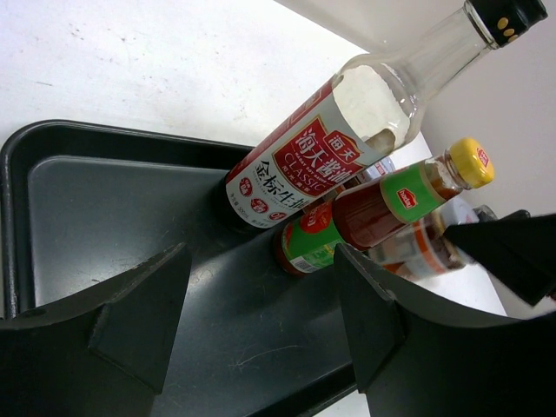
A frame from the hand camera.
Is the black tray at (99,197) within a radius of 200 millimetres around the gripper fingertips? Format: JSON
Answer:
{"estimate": true}
